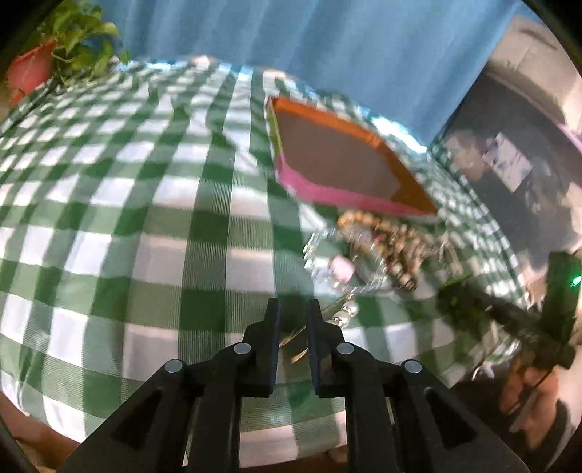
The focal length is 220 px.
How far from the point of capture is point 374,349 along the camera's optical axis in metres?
0.14

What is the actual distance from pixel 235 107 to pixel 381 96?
43.2 cm

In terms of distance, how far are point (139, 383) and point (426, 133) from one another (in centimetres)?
80.6

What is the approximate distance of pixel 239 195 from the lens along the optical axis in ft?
0.56

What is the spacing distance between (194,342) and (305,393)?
68mm

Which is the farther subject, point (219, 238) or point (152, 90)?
point (152, 90)

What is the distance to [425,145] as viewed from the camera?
58.0cm

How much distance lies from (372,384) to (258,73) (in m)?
0.64

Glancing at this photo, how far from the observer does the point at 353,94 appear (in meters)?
0.47

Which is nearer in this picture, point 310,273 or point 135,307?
point 135,307

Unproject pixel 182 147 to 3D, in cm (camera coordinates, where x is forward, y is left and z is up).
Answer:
(18.3, 10.6, 9.5)

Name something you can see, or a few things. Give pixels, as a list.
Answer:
- potted plant [33,66]
- pearly strand [344,315]

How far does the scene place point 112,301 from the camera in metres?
0.09

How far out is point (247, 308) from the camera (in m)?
0.13

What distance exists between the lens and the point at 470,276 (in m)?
0.18

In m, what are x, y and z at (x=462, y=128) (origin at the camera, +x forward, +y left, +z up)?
(0.516, -0.582, 0.399)

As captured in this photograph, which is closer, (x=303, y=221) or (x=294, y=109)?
(x=303, y=221)

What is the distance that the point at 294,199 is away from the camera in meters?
0.20
